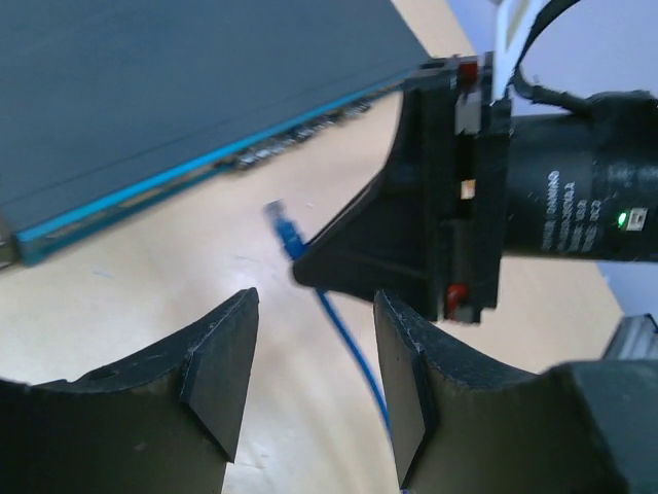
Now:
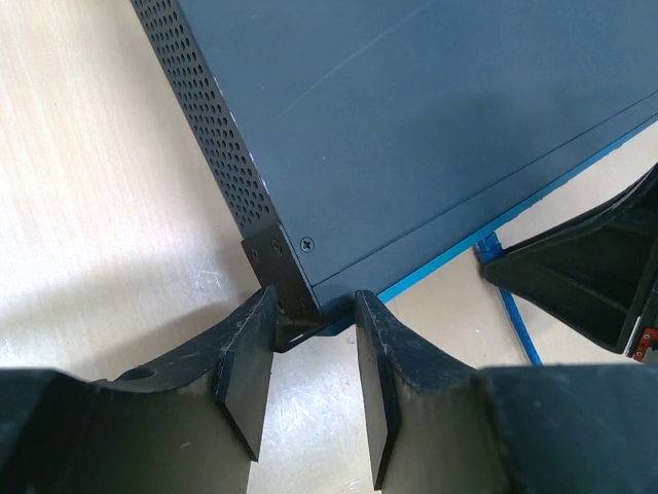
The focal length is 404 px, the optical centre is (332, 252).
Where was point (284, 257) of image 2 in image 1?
out of view
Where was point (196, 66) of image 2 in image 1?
out of view
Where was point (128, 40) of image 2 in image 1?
out of view
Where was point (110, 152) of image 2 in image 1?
out of view
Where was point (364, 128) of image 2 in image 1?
[56, 96]
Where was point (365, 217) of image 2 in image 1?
[60, 158]
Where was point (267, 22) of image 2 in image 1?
out of view
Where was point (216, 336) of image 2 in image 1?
on the gripper
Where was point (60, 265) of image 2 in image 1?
out of view
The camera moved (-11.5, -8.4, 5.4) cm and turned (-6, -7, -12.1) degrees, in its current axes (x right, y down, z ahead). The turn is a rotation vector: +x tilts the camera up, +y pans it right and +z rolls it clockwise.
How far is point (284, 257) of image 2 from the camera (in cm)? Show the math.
In image 1: out of view, so can't triangulate
Depth ≈ 15.4 cm
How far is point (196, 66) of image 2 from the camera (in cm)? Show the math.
In image 1: out of view, so can't triangulate
Depth ≈ 14.8 cm
